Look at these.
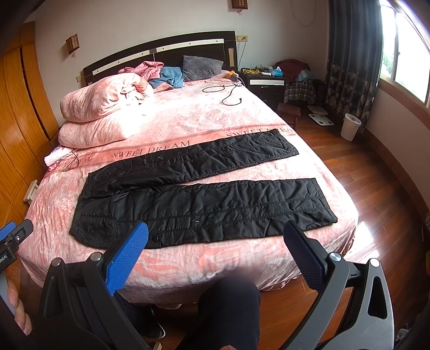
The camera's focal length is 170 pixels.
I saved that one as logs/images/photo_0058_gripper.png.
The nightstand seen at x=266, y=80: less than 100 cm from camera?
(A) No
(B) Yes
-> (A)
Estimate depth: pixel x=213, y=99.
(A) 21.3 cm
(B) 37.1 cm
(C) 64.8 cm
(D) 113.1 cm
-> (D)
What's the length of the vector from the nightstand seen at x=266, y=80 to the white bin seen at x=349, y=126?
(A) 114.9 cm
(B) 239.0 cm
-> (A)
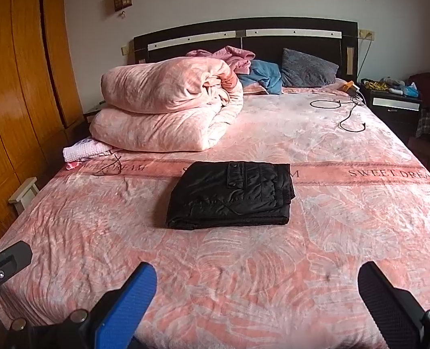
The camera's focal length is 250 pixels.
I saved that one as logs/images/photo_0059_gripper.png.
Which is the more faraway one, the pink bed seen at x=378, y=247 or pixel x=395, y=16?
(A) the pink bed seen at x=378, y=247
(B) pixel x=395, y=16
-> (B)
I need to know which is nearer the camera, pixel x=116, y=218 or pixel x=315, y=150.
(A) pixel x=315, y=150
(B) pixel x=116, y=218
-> (B)
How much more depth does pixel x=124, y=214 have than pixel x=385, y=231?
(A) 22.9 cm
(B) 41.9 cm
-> (A)
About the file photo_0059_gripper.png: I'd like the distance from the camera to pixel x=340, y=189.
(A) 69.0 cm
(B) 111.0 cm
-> (A)
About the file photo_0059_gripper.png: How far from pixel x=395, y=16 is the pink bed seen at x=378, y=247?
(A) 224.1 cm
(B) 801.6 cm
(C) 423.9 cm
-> (A)
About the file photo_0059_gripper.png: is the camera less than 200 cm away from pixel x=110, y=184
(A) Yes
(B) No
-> (A)
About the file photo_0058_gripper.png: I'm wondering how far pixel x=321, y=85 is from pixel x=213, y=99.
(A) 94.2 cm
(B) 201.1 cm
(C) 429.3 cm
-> (B)
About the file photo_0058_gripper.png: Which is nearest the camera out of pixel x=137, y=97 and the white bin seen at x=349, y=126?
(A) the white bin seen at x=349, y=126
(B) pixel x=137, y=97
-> (B)
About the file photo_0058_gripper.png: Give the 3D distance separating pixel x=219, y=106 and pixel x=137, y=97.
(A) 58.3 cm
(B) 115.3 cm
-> (A)
